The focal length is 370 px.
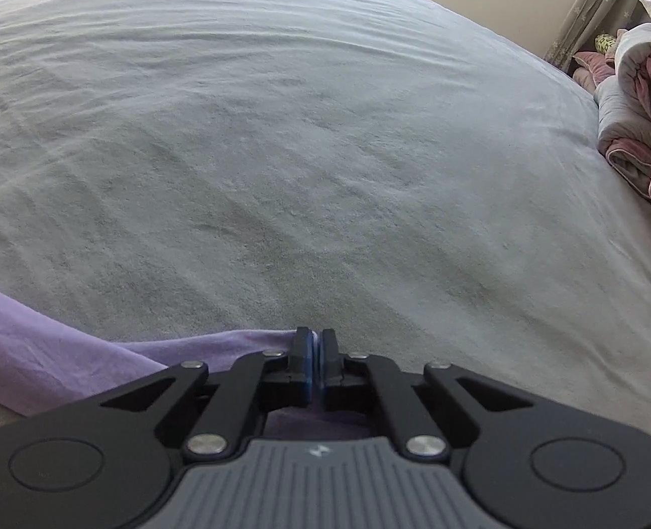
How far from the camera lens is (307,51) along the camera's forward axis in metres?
0.367

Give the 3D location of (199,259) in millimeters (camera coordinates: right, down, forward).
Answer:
(-62, -2, 177)

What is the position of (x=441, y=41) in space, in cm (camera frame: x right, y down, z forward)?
(21.6, -40.5, 57.4)

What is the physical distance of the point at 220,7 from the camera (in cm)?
41.0

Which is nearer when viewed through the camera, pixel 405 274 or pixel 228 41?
pixel 405 274

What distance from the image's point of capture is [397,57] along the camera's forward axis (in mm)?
435

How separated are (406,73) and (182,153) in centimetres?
31.4

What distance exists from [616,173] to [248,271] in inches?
23.76

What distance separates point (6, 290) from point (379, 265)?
198mm

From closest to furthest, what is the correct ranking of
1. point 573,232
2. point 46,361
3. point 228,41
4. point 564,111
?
1. point 46,361
2. point 573,232
3. point 228,41
4. point 564,111

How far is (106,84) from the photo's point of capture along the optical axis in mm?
244

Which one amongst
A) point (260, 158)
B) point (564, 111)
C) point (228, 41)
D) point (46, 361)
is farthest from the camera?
point (564, 111)

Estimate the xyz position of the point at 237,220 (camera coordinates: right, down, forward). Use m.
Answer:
(-0.048, -0.023, 0.197)

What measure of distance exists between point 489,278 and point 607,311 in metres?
0.126

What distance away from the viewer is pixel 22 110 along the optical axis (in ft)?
0.660

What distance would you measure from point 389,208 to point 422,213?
0.025m

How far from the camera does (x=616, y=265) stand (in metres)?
0.282

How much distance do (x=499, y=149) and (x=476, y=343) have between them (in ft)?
0.797

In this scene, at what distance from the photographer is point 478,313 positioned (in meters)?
0.203

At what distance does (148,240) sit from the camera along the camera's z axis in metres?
0.174

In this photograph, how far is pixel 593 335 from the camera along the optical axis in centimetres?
21.7

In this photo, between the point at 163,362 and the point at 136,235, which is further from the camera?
the point at 136,235
